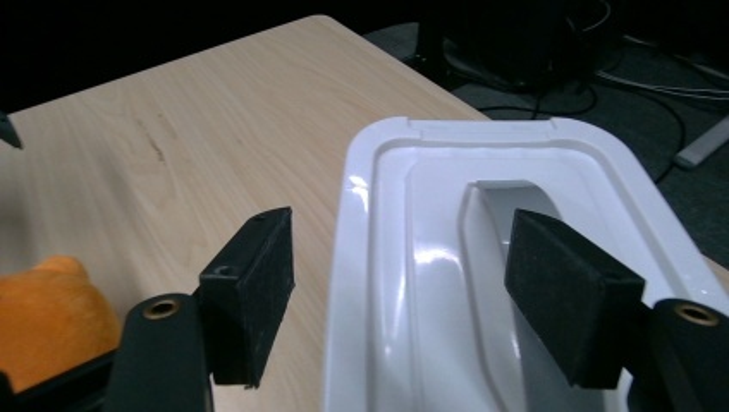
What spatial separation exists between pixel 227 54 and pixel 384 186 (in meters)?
0.46

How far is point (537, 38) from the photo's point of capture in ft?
4.87

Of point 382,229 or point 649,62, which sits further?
point 649,62

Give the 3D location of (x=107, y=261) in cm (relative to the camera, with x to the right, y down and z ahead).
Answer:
(-22.7, 4.8, 32.9)

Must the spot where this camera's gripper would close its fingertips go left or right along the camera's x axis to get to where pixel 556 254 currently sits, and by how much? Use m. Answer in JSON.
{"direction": "right", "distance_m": 0.033}

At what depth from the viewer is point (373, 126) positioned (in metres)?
0.23

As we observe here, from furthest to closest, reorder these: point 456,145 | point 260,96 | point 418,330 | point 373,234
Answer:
point 260,96 → point 456,145 → point 373,234 → point 418,330

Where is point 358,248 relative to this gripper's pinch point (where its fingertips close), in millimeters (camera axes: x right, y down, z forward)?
(-11, 11, 62)

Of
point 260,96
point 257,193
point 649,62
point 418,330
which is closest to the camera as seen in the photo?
point 418,330

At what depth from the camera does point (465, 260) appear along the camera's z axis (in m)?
0.17

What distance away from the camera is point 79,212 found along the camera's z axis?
14.37 inches

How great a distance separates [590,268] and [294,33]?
2.018 ft

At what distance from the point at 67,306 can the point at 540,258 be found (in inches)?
10.24

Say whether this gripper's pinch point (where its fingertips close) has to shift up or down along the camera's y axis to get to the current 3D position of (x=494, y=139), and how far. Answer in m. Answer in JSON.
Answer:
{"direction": "up", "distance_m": 0.049}

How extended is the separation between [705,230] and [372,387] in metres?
1.51

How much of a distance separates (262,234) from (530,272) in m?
0.07

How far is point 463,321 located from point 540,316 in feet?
0.24

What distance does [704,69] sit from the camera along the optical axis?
1.73m

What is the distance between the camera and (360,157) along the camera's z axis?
0.21 meters

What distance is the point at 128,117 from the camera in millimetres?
459

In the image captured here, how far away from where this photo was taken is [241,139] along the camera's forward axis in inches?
16.91

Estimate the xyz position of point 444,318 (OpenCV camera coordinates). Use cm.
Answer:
(3.4, 4.7, 15.7)

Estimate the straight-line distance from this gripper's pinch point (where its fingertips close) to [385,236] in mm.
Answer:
70

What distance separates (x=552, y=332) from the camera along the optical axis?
0.08 meters

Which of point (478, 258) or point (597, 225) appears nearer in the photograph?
point (478, 258)

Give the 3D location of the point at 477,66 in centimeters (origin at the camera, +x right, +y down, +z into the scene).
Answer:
(51.5, -64.2, 168.8)

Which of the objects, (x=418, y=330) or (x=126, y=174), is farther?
(x=126, y=174)
